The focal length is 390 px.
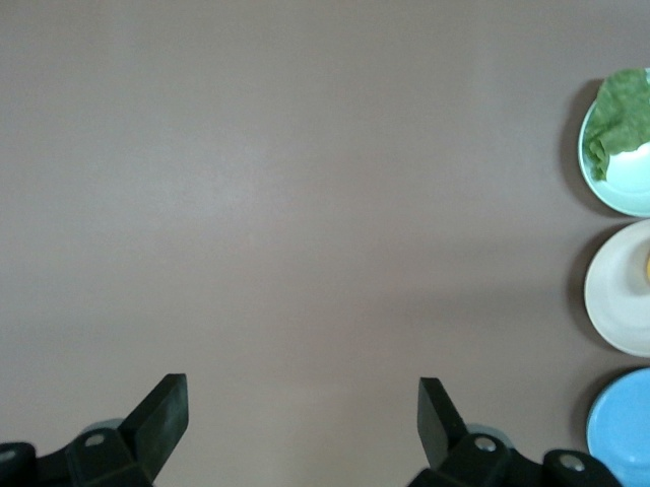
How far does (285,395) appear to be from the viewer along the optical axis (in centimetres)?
60.3

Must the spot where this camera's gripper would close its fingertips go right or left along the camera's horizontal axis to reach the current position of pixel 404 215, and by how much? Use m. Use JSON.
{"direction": "right", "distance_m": 0.123}

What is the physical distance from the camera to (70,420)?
24.08 inches

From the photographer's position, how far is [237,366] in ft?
1.960

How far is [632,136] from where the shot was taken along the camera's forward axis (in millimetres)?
529

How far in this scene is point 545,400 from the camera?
588mm

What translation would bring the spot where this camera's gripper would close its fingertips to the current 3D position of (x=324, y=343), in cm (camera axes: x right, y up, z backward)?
(0.5, -8.2, -43.2)

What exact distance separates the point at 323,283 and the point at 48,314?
42.4cm

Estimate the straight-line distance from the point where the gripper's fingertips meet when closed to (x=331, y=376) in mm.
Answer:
456

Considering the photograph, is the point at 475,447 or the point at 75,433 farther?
the point at 75,433

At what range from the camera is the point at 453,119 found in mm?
566

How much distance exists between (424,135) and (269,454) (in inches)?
21.05

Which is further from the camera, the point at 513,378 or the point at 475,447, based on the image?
the point at 513,378

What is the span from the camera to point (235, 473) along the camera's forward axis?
0.610 m

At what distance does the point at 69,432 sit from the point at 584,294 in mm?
816

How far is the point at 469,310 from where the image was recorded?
1.931ft

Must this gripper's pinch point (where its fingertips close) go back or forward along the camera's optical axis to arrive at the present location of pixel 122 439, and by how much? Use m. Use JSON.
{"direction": "back", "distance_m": 0.057}

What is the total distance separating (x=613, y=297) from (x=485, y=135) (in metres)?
0.301

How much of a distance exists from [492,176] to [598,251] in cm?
18.6

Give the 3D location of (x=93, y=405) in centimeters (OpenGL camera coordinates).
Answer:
(-36.6, -24.6, -61.0)

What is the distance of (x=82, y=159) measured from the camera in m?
0.573

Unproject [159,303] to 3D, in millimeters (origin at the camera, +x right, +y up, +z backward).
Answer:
(-255, -85, -595)

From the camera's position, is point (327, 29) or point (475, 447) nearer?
point (475, 447)

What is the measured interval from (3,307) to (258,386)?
0.407m

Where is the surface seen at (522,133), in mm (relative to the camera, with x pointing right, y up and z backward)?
(281, 166, -566)
